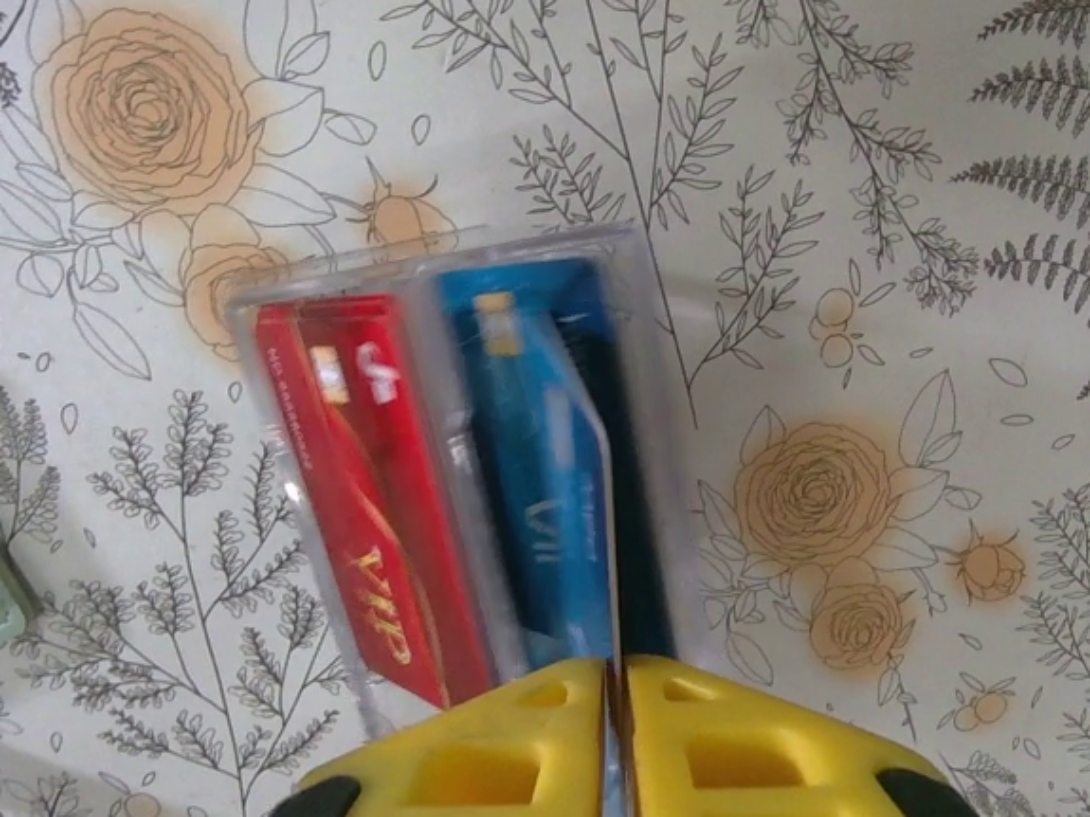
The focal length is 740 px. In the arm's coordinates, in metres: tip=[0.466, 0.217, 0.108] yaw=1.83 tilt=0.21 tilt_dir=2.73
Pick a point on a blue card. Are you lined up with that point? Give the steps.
Blue card: at (545, 463)
Where the gripper would land: (590, 584)
Offset right in the image: about -0.006 m
Offset up in the image: about 0.019 m
Image right, in the arm's axes = (cos(yaw), sin(yaw)) = (cos(1.83), sin(1.83)) = (-0.256, 0.967)
Image up, in the arm's axes = (-sin(yaw), cos(yaw)) = (-0.967, -0.256)
Move = offset right * image right + offset up * image up = -0.006 * (-0.256, 0.967) + 0.019 * (-0.967, -0.256) = (-0.017, -0.011) m
New position = tip + move = (0.466, 0.217) + (-0.017, -0.011) = (0.449, 0.206) m
Length of the move = sqrt((-0.017)^2 + (-0.011)^2) = 0.02025 m
Lined up (within 0.02 m)? 0.02025 >= 0.02, so no
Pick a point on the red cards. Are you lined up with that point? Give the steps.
Red cards: at (355, 505)
Where the gripper would land: (590, 584)
Offset right in the image: about -0.043 m
Offset up in the image: about 0.003 m
Image right, in the arm's axes = (cos(yaw), sin(yaw)) = (cos(1.83), sin(1.83)) = (-0.256, 0.967)
Image up, in the arm's axes = (-sin(yaw), cos(yaw)) = (-0.967, -0.256)
Move = offset right * image right + offset up * image up = -0.043 * (-0.256, 0.967) + 0.003 * (-0.967, -0.256) = (0.008, -0.042) m
New position = tip + move = (0.466, 0.217) + (0.008, -0.042) = (0.474, 0.175) m
Length of the move = sqrt(0.008^2 + (-0.042)^2) = 0.043 m
Lined up (within 0.02 m)? 0.043 >= 0.02, so no
